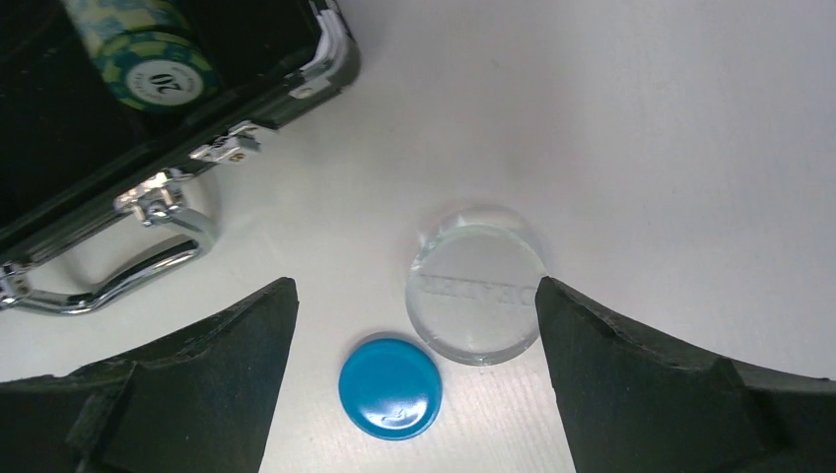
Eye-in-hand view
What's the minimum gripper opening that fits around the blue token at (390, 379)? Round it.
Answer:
5 centimetres
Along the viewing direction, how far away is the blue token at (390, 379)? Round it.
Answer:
20 centimetres
